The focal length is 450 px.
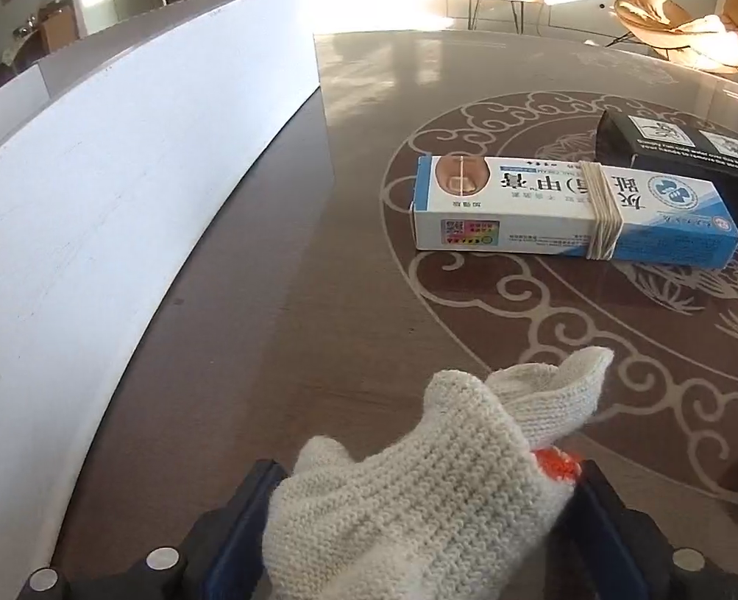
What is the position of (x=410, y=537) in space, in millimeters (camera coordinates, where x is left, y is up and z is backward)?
(-7, -45, -77)

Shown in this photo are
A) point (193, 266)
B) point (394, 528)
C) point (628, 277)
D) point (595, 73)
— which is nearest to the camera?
point (394, 528)

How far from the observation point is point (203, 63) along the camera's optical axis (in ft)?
0.618

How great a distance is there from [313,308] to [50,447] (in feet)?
0.359

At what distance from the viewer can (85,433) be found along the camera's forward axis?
0.449ft

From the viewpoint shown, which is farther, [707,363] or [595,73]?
[595,73]

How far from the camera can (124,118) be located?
5.77 inches

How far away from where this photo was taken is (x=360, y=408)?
134 mm

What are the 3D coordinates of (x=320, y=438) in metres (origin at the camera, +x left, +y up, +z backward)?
(0.014, -0.037, -0.119)

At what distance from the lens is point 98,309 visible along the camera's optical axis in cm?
14.8

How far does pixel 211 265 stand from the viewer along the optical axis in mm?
192

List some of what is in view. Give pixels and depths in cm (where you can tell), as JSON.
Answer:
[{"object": "long white partition board", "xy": [65, 221], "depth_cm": 12.7}, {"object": "orange cuff", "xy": [557, 465], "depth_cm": 8.9}, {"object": "pale dragon-and-cloud medallion", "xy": [647, 378], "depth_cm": 12.3}, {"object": "rubber band", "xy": [603, 211]}]

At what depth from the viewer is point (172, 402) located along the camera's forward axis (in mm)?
145

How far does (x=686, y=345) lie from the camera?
129mm

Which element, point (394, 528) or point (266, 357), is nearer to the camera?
point (394, 528)

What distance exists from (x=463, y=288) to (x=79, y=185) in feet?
0.472

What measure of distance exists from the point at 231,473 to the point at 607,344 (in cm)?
12.7

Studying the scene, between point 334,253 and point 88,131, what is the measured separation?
110mm
